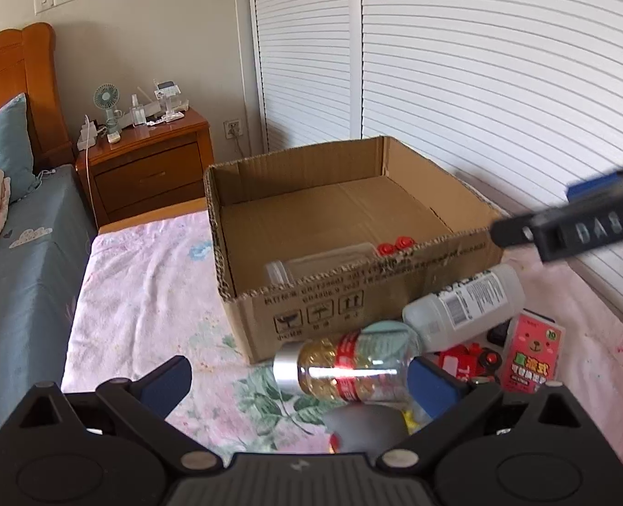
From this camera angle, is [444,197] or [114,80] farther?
[114,80]

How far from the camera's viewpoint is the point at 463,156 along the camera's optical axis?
0.61 m

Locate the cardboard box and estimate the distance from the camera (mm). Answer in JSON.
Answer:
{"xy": [349, 301], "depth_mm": 250}

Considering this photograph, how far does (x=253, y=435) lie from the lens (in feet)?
0.70

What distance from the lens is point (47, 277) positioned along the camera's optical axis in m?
0.53

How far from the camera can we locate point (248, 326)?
231mm

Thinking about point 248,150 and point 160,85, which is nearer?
point 160,85

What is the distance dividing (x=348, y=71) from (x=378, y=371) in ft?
2.81

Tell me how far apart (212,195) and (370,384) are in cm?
25.9

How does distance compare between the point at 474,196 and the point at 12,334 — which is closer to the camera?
the point at 474,196

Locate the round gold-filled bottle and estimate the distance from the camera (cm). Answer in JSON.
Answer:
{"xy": [349, 367], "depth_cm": 20.2}

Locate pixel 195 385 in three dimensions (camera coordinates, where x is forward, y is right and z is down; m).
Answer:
(0.247, -0.092, 0.104)

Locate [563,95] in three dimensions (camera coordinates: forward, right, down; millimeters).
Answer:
(375, 382, -248)

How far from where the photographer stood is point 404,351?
7.92 inches

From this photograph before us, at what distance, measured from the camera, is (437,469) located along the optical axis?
5.2 cm

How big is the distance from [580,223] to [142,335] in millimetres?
336

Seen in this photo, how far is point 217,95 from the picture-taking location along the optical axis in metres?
1.40

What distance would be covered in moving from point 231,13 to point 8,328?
1.44 meters

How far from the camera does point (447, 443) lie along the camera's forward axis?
62 millimetres
